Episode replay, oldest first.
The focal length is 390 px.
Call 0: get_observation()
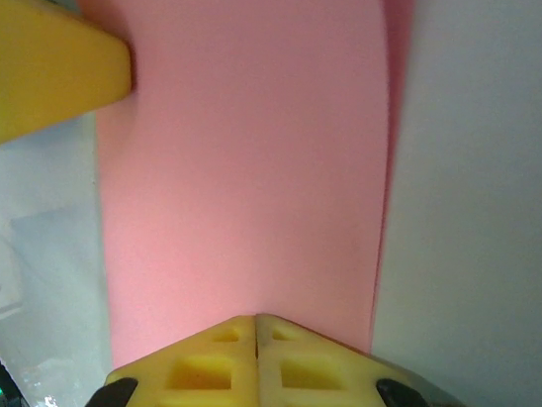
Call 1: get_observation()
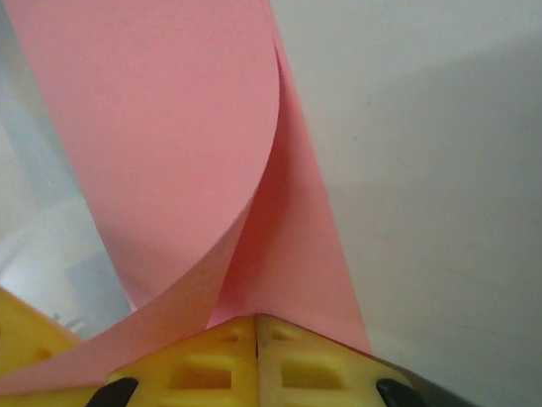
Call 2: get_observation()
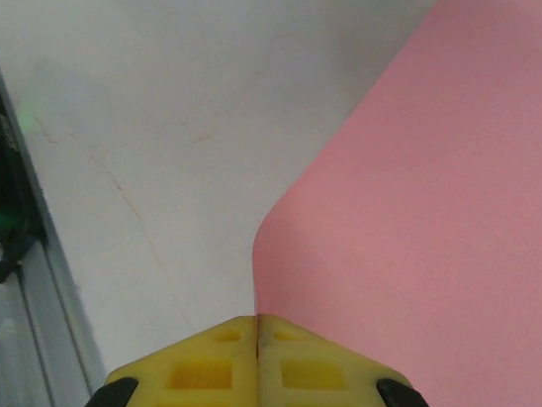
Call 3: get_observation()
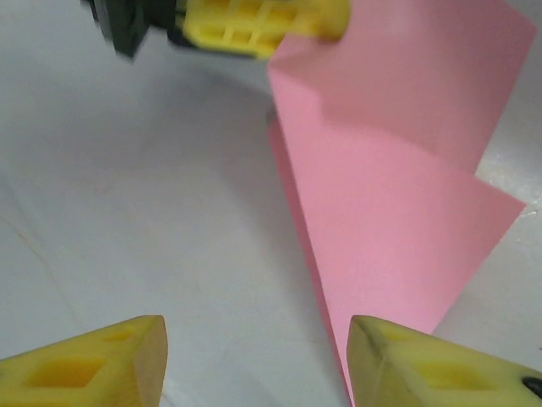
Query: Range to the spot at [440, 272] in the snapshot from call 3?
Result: It's about 158 mm away.
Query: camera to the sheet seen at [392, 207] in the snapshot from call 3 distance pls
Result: Looks like 172 mm.
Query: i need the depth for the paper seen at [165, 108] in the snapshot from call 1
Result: Estimated at 83 mm.
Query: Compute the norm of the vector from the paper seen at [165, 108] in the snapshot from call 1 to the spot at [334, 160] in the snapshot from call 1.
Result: Around 42 mm.
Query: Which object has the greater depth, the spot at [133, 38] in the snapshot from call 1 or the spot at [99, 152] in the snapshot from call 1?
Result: The spot at [99, 152] in the snapshot from call 1 is the farther one.
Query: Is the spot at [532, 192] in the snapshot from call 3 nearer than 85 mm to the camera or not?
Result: No.
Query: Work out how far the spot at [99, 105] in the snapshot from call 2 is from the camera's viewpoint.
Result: It's about 232 mm away.
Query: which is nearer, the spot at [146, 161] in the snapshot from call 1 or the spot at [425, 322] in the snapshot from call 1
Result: The spot at [425, 322] in the snapshot from call 1 is closer.
